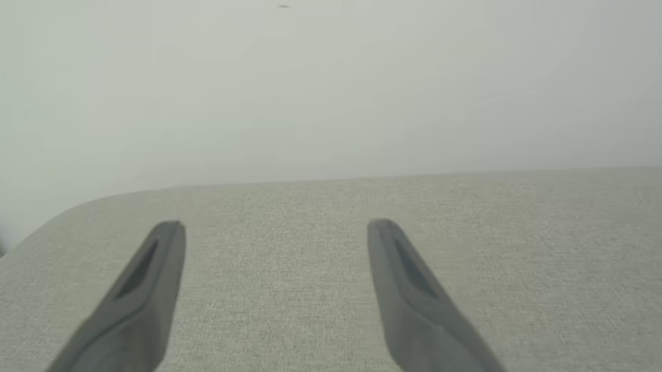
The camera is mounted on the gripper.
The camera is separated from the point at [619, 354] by 25 centimeters.
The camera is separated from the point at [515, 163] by 67 centimeters.
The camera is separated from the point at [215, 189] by 51 centimeters.
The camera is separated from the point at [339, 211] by 42 centimeters.
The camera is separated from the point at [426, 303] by 8 centimeters.
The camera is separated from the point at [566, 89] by 62 centimeters.
